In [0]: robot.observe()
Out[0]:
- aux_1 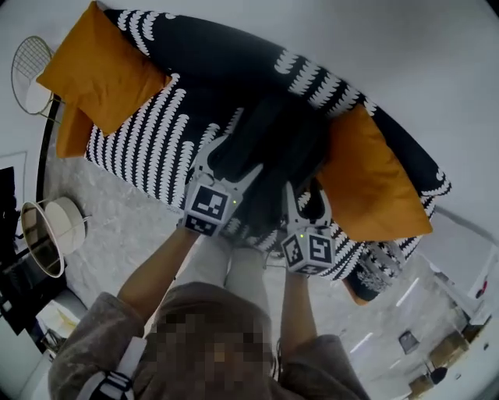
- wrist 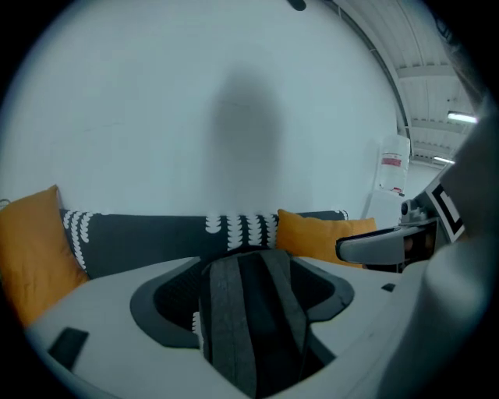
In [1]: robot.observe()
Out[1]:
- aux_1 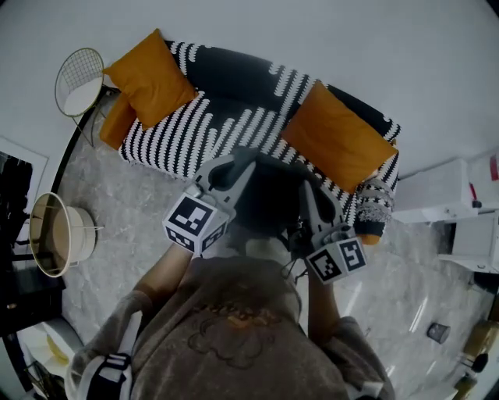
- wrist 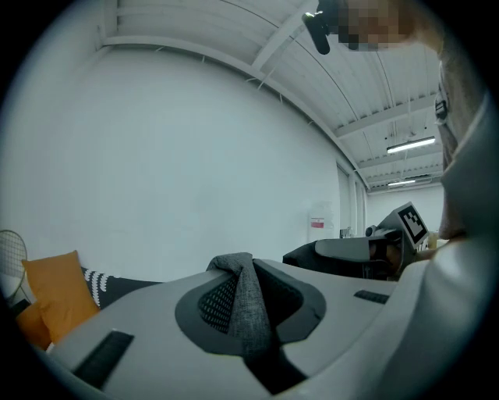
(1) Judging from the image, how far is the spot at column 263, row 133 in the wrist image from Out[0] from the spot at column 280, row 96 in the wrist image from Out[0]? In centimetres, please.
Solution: 17.1
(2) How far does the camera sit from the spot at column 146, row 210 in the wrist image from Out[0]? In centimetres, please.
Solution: 30.1
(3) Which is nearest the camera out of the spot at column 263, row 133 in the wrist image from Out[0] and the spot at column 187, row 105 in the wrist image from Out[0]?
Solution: spot at column 187, row 105 in the wrist image from Out[0]
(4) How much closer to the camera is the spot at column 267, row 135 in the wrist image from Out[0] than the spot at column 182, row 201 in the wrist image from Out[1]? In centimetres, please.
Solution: 32.5
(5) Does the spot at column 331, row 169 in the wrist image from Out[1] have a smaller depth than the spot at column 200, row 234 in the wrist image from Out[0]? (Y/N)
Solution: N
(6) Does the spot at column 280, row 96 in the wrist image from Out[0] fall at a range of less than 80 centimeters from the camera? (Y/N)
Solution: Y
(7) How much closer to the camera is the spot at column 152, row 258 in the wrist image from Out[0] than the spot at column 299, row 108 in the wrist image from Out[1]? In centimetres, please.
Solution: 125.9
